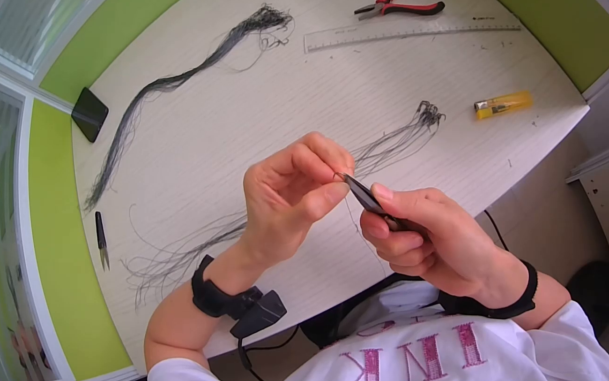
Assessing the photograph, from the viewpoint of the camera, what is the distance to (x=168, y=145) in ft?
1.279

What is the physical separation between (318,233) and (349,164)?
13.5 centimetres

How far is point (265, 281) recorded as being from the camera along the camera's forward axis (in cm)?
31.4

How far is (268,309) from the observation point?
27.0 cm

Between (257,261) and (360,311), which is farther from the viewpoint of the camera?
(360,311)

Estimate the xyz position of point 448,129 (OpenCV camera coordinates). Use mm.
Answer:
(157, -65, 282)

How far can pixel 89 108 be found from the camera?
1.543 ft

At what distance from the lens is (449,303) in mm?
266

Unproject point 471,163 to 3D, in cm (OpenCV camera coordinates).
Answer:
(17.9, -2.6, 27.1)

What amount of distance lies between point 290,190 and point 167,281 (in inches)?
10.18

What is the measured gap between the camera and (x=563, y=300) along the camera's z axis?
211mm

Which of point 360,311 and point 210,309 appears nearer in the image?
point 210,309

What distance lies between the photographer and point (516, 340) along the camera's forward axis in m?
0.194

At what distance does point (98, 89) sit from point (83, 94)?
0.063 meters

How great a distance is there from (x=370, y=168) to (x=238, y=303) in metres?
0.199

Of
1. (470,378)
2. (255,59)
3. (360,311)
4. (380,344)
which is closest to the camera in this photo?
(470,378)

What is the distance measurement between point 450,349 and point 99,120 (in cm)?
64.9

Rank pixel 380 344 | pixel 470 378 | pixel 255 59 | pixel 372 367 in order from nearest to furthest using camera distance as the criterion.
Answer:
pixel 470 378, pixel 372 367, pixel 380 344, pixel 255 59

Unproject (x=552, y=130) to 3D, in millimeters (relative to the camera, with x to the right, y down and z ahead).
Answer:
(294, -62, 243)

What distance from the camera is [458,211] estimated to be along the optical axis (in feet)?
0.581

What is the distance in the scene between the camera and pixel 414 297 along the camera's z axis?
14.95 inches

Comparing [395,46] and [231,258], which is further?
[395,46]

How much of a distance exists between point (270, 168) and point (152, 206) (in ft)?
0.878
